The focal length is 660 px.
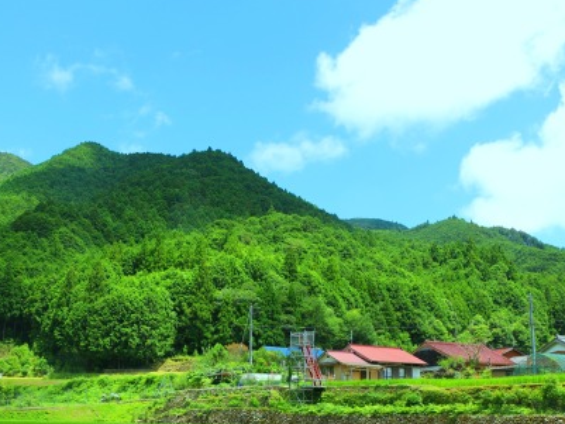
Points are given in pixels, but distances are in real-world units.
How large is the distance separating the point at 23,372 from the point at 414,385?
4950 centimetres

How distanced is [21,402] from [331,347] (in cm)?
3275

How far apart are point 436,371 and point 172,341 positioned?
86.1 ft

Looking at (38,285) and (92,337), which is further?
(38,285)

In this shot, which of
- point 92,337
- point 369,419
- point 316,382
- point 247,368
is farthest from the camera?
point 92,337

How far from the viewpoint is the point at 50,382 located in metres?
58.0

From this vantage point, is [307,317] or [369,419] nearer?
[369,419]

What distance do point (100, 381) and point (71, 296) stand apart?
1900 centimetres

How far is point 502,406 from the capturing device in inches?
1004

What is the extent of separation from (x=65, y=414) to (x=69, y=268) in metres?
45.4

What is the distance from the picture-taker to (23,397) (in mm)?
48932

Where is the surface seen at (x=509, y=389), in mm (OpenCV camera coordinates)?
(9122, 7162, 26648)

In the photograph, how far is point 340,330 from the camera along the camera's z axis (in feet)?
230

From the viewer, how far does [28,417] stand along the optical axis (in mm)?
35493

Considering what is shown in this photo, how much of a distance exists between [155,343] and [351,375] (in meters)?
21.8

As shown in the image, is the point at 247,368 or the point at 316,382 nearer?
the point at 316,382

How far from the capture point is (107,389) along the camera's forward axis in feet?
168

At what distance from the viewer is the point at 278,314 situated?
7106cm

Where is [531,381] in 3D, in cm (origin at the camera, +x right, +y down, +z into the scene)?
(1058, 720, 2814)

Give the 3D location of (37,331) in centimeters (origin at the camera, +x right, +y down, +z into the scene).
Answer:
(-2956, 1449, 7916)

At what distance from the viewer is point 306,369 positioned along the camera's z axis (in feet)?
123

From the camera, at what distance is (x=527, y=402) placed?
82.3ft

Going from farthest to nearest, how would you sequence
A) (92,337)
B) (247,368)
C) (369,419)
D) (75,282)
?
(75,282)
(92,337)
(247,368)
(369,419)
